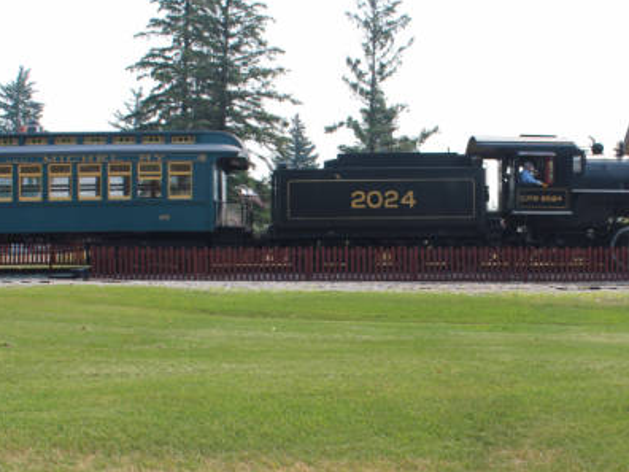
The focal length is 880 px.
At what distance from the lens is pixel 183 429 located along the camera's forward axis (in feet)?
19.7

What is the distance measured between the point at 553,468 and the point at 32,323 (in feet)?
31.8

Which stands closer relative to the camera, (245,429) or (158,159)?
(245,429)

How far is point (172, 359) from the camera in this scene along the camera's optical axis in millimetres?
9203

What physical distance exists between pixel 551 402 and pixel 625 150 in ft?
65.8

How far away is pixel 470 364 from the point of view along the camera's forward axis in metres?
8.80

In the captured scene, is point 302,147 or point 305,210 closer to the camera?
point 305,210

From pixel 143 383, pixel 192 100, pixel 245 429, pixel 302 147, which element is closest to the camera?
pixel 245 429

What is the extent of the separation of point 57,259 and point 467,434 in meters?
21.6

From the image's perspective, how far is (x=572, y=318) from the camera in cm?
1501

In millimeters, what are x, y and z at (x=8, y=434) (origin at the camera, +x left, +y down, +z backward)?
(2001, 1310, -5893)

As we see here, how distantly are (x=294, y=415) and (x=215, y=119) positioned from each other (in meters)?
39.8

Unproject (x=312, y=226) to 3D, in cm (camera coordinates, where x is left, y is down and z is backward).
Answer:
(5, -25, -2434)

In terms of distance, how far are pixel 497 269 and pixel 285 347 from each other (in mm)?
14035

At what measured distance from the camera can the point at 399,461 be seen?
17.5 feet

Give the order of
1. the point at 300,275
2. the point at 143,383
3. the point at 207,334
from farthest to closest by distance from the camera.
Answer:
the point at 300,275 > the point at 207,334 > the point at 143,383

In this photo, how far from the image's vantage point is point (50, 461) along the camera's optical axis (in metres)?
5.38

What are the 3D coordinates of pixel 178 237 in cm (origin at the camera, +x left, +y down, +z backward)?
(376, 7, -2494)

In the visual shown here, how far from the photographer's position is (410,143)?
47675mm

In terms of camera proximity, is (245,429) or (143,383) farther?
(143,383)

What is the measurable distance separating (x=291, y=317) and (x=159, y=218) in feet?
32.5

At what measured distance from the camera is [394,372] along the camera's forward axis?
325 inches

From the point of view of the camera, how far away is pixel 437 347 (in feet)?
33.9
